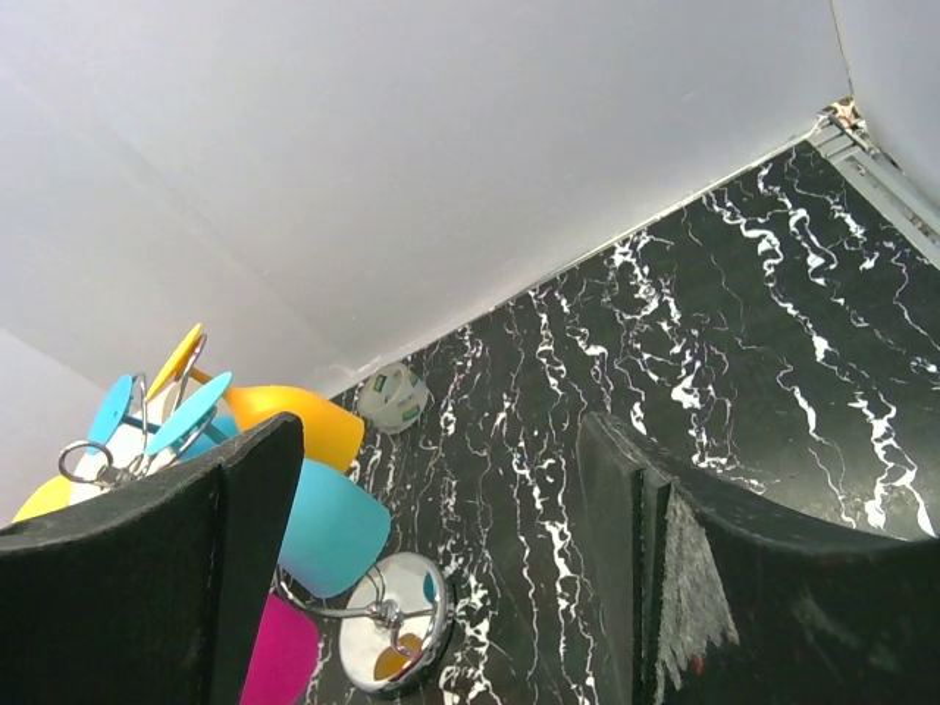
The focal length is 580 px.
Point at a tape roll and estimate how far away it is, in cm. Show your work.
Location: (392, 400)
Endpoints: (373, 424), (412, 373)
Size in pixels = sqrt((412 - 373)^2 + (424 - 373)^2) = 64 px
Actual size: about 9.1 cm
Depth = focal length * actual size / size in pixels = 580 * 9.1 / 64 = 82.5 cm
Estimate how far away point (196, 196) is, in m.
0.782
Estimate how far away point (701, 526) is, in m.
0.077
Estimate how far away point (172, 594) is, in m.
0.081
